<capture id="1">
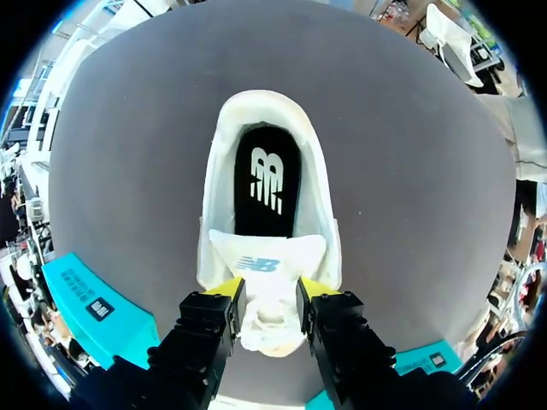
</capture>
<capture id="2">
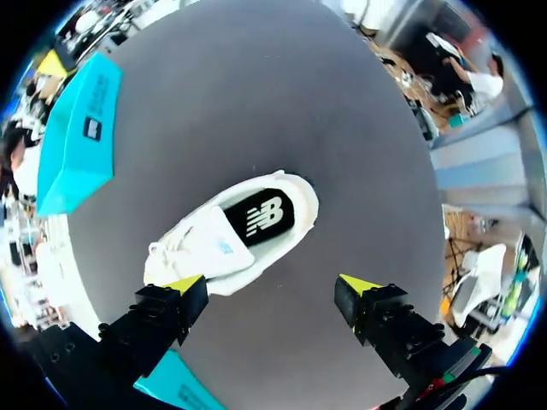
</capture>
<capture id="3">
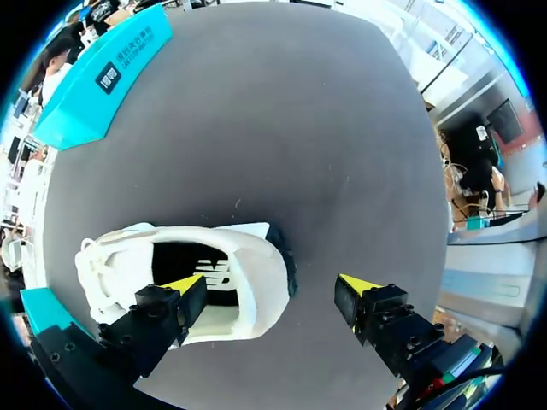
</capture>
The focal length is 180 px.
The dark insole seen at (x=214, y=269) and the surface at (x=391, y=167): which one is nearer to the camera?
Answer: The dark insole seen at (x=214, y=269).
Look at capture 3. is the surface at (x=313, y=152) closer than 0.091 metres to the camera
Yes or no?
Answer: No.
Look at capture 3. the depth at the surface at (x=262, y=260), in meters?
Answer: 0.101 metres.
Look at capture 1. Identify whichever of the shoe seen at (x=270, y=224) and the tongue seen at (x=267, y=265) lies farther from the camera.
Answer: The shoe.
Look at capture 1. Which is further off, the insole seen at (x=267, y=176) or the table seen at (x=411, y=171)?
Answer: The table.
